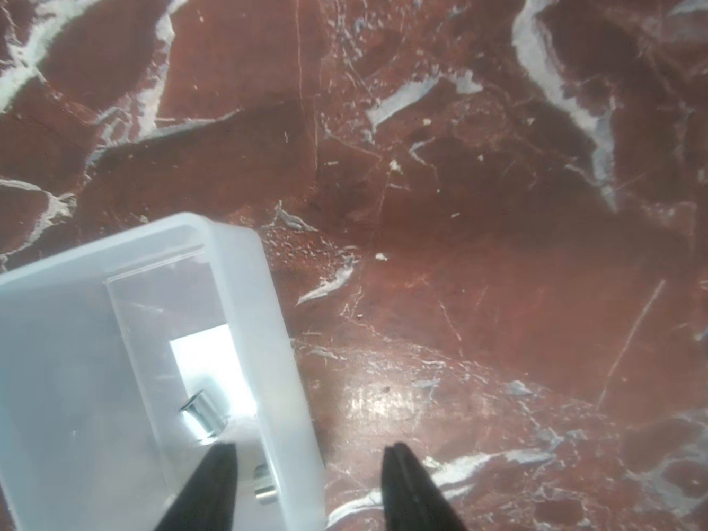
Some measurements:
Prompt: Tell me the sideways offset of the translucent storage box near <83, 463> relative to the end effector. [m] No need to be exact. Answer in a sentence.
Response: To be in line with the translucent storage box near <83, 463>, the fingertips should slide 0.10 meters to the left.

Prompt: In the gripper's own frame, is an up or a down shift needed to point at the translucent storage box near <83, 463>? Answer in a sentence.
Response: In gripper coordinates, the vertical direction toward the translucent storage box near <83, 463> is down.

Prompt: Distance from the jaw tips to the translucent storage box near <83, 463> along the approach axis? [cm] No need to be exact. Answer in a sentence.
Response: Depth-wise, along the approach, the translucent storage box near <83, 463> lies in front of the fingers by 5 centimeters.

